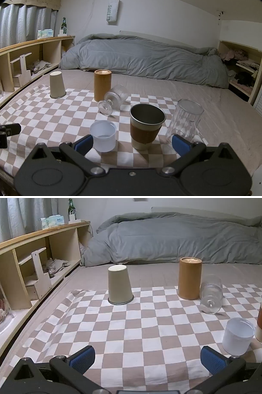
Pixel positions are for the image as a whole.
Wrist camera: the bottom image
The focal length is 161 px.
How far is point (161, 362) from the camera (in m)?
0.296
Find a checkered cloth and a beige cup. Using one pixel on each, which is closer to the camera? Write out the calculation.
Checkered cloth: pixel (126, 337), depth ~ 35.9 cm
Beige cup: pixel (119, 286), depth ~ 46.6 cm
Compare the depths: 35.9 < 46.6
Closer: checkered cloth
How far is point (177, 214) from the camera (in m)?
1.212
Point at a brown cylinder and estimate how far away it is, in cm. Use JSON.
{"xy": [190, 278], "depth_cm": 45.6}
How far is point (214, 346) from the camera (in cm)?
32.0
